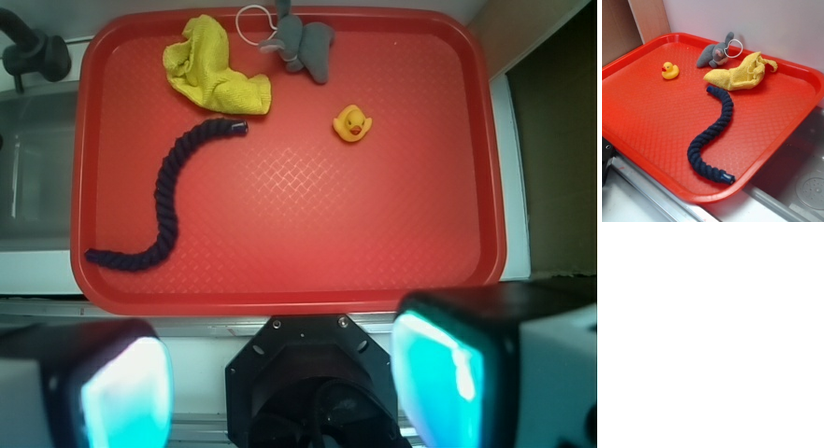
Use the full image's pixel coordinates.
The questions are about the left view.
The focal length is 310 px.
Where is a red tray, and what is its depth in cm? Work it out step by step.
Location: (374, 224)
Edges: (73, 164), (496, 158)
Size in pixels = sqrt((496 - 73)^2 + (164 - 158)^2) = 423 px
Real size ≈ 42.7 cm
Distance = focal length * real size / size in pixels = 310 * 42.7 / 423 = 31.3 cm
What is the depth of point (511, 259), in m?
0.317
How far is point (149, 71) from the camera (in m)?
0.320
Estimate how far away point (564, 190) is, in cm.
27.3
